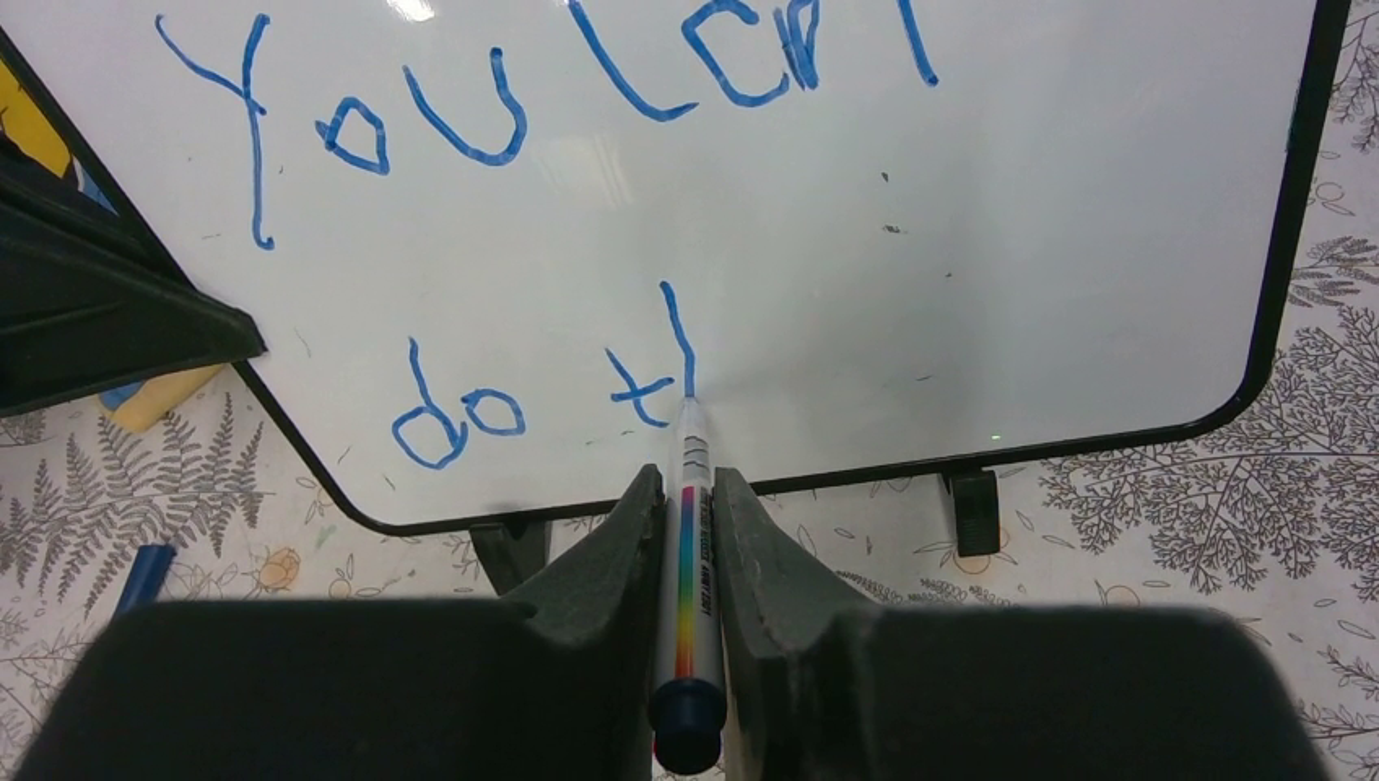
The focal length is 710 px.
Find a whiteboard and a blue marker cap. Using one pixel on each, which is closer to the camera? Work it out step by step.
Whiteboard: at (935, 194), depth ≈ 17.5 cm
Blue marker cap: at (687, 700), depth ≈ 8.3 cm
Compare the depths: 8.3 < 17.5
Closer: blue marker cap
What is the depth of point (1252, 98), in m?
0.154
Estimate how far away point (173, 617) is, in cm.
3.3
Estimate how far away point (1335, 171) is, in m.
0.253
